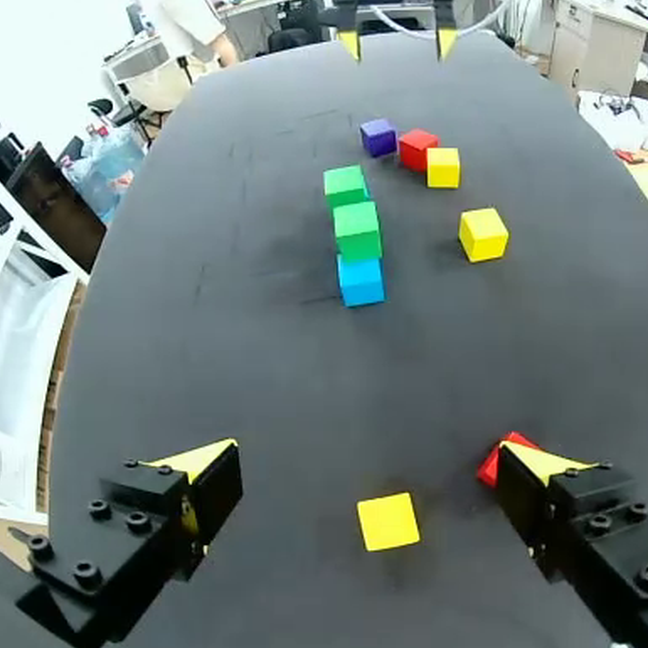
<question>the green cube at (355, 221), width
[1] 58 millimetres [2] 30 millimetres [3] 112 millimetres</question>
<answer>2</answer>
